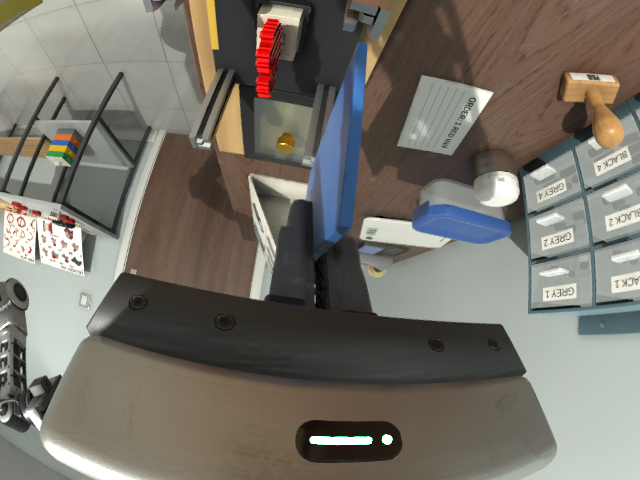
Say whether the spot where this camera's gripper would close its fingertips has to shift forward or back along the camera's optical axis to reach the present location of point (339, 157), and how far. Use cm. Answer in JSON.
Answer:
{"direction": "back", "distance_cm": 6.2}

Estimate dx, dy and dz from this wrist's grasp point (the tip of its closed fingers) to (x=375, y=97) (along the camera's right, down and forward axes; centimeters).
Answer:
(6.1, -13.7, 12.1)

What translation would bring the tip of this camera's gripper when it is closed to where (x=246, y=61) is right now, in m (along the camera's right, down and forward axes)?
(-0.059, -0.141, 0.057)

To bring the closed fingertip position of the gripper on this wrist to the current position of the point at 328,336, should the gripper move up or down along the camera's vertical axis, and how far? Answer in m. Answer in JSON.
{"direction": "down", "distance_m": 0.032}

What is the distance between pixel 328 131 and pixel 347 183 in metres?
0.07

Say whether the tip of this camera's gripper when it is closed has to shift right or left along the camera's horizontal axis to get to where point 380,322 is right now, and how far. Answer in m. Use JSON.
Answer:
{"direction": "right", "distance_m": 0.018}

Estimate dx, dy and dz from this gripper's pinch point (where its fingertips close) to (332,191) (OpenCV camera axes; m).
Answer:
(0.008, -0.004, -0.059)

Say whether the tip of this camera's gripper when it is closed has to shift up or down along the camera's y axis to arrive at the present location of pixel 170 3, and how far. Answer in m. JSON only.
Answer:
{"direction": "up", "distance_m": 0.092}

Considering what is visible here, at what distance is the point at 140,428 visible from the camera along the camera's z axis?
0.03 m

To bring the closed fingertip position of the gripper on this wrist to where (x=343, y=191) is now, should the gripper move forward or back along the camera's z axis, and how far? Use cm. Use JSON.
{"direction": "back", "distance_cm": 7.5}

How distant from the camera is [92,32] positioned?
2.584ft

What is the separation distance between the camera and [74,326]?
1.28m

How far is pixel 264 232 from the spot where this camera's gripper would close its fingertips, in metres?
0.41

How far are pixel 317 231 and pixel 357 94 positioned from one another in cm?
5.3

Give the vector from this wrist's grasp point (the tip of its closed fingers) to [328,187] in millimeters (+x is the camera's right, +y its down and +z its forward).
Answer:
(7, -8, -49)

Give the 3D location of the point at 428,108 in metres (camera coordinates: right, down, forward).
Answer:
(0.115, -0.139, 0.270)

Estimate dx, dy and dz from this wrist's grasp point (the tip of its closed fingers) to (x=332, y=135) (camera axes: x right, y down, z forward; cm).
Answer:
(0.9, -3.4, -3.4)

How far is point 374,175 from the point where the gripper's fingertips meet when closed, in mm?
317

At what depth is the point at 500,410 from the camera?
0.05 m

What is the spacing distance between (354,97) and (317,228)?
52 millimetres
